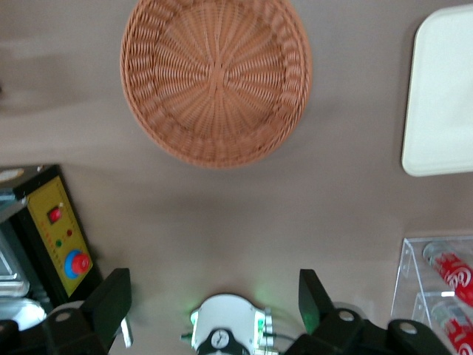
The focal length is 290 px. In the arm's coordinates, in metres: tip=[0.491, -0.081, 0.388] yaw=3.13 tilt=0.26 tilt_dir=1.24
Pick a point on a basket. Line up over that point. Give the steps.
Basket: pixel (217, 70)
Going straight down, the gripper lands at: (247, 126)
Offset right in the picture ≈ -0.050 m
Offset up in the picture ≈ 0.092 m
Picture right, in the arm's axes = (cos(yaw), sin(yaw)) = (cos(3.13), sin(3.13)) = (-1.000, 0.012)
Picture up, in the arm's axes = (-sin(yaw), cos(yaw)) = (-0.012, -1.000)
Move = offset right × picture right + offset up × picture up = -0.050 × (-1.000, 0.012) + 0.092 × (-0.012, -1.000) = (0.049, -0.093) m
Goal = tip + move = (0.491, -0.081) + (0.049, -0.093) = (0.540, -0.174) m
Distance to move = √(0.049² + (-0.093)²) = 0.105 m
Lined up already (within 0.02 m)? 0.105 ≥ 0.02, so no
